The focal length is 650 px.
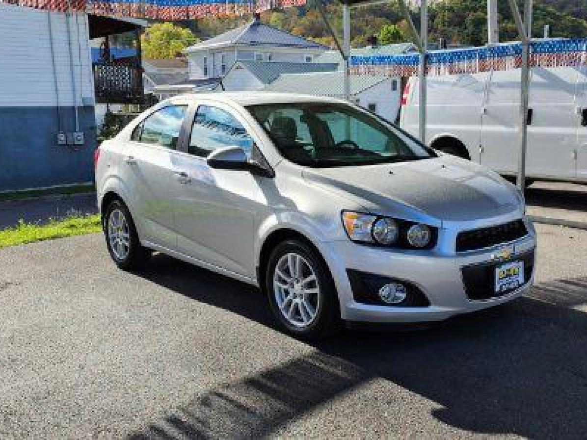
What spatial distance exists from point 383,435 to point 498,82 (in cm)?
728

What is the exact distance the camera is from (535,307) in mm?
4756

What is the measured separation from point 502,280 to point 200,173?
2.33 m

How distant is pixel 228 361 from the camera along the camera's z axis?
4052mm

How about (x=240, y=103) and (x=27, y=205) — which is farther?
(x=27, y=205)

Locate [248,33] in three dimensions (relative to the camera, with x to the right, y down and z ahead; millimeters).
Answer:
(-3647, -15279, 53581)

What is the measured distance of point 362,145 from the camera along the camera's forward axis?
5027 millimetres

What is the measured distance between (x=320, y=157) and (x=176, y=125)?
144cm

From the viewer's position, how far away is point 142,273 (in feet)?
20.2

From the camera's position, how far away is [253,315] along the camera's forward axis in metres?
4.86

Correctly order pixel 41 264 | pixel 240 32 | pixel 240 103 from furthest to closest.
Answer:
pixel 240 32 → pixel 41 264 → pixel 240 103

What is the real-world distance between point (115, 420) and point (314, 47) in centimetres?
5594

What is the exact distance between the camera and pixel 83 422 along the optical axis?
3.40m

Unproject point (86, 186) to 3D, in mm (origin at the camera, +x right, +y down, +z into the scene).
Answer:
(-5504, -889, 17689)

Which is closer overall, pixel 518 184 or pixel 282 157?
pixel 282 157

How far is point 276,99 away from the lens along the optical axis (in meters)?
5.25

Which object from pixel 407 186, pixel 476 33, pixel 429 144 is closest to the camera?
pixel 407 186

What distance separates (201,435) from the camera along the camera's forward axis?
3.20 meters

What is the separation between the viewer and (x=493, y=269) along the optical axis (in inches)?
156

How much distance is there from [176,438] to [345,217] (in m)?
1.56

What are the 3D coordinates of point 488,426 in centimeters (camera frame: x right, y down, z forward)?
(96, 101, 314)

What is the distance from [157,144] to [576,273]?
3.84 m

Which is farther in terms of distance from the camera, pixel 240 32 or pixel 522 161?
pixel 240 32
